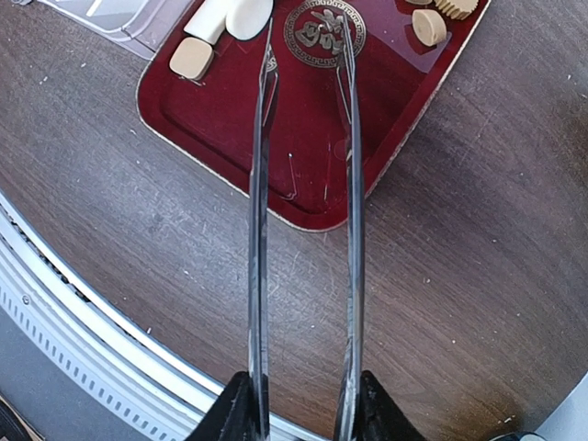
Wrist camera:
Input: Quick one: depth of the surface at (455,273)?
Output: 206 mm
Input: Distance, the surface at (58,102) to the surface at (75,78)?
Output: 27 mm
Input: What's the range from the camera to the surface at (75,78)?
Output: 197 mm
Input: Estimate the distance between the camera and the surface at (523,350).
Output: 214 mm
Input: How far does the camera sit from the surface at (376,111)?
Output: 190 mm
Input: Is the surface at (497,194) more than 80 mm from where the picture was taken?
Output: yes
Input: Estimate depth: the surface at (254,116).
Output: 192 mm
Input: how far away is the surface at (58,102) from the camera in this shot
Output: 201 mm
